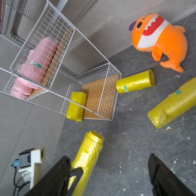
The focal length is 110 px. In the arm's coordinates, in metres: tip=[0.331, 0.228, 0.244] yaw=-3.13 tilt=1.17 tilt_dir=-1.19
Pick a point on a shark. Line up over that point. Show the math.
Shark: pixel (170, 42)
Spot straight below the gripper: (180, 169)
Offset right in the picture ≈ 0.074 m, ignoring height (the point only appears left of the landing spot because of the viewpoint)
Offset up in the picture ≈ 0.287 m
Picture right, in the arm's axes = (cos(yaw), sin(yaw)) = (cos(-3.13), sin(-3.13)) = (-1.000, -0.012)
Picture up, in the arm's axes = (-sin(yaw), cos(yaw)) = (0.012, -1.000)
Move = offset right × picture right + offset up × picture up = 0.074 × (-1.000, -0.012) + 0.287 × (0.012, -1.000) = (-0.071, -0.288) m
Goal = tip + move = (0.331, 0.228) + (-0.071, -0.288) = (0.260, -0.060) m
Distance to move = √((-0.071)² + (-0.288)²) = 0.297 m
Lined up to begin with (within 0.02 m)? 0.297 ≥ 0.02, so no
